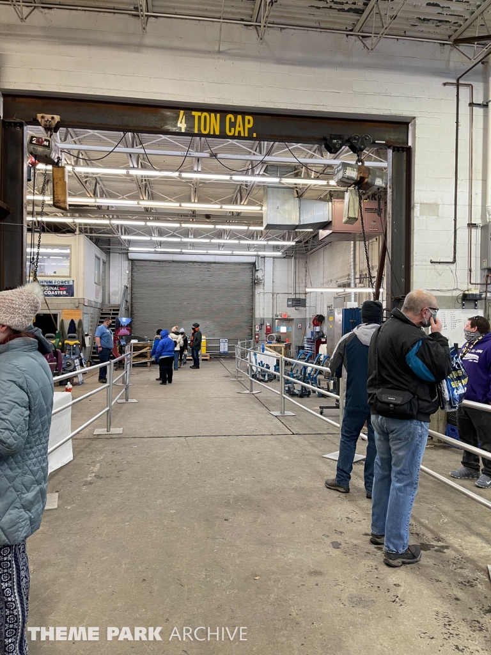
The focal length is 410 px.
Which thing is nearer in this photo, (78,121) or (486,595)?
(486,595)

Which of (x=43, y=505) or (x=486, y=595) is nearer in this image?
(x=43, y=505)

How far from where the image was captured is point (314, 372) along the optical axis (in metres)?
10.3

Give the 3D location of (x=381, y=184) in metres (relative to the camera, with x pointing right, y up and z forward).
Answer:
(1.92, 2.02, 5.86)

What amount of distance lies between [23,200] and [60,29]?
220 centimetres

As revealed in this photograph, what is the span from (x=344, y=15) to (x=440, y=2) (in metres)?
1.19

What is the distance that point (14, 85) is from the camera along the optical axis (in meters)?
5.09

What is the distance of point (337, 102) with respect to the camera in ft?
18.5

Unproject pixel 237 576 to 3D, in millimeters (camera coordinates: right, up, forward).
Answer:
(-50, -1566, 2605)

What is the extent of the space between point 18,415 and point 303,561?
82.9 inches

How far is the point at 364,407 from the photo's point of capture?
3.76 meters

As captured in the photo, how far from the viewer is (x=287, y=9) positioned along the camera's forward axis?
5.36 m

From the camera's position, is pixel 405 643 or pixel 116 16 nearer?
pixel 405 643

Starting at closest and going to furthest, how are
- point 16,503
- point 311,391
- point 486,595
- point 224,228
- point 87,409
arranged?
1. point 16,503
2. point 486,595
3. point 87,409
4. point 311,391
5. point 224,228

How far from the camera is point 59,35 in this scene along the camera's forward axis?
519cm

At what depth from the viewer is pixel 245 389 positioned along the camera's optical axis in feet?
33.9

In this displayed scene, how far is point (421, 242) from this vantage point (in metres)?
5.84

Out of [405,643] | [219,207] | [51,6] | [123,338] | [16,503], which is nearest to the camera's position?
[16,503]

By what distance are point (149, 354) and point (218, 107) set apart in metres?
12.4

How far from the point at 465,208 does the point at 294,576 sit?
17.9 ft

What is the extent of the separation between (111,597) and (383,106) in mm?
6303

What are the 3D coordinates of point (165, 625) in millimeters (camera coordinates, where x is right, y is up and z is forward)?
(-420, -1560, 2166)

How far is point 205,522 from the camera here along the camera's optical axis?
3.34m
